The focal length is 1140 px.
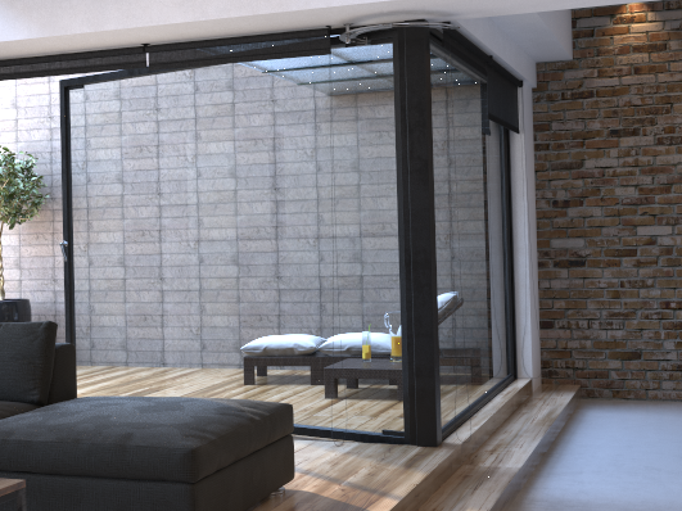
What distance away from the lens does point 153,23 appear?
5.35 metres

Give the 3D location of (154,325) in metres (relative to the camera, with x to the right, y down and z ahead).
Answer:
(-1.08, 0.41, 6.56)

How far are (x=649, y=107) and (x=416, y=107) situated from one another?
3.24 meters

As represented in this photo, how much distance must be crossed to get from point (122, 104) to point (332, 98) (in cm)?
165

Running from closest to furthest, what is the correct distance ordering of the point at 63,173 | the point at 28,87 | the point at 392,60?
the point at 392,60, the point at 63,173, the point at 28,87

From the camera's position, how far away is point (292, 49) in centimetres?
565

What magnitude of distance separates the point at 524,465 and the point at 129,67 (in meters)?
2.84

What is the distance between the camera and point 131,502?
380 centimetres

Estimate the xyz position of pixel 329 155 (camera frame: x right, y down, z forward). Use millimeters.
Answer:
(-61, -510, 5840)

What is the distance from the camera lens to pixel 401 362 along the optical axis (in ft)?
18.5

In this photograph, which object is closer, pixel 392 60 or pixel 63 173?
pixel 392 60

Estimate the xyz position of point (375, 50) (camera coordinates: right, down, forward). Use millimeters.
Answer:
(171, -1019, 5669)

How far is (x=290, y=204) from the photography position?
236 inches

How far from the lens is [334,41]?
578 centimetres

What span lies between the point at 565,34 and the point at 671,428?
8.88 feet

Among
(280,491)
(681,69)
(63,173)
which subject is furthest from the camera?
(681,69)

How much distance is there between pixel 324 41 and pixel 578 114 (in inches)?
128

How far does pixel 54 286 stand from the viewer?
9.63 metres

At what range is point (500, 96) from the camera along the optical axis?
23.7 feet

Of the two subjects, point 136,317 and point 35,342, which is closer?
point 35,342

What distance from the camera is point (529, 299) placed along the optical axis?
26.3 feet

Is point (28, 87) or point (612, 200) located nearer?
point (612, 200)

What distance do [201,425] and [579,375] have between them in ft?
16.0
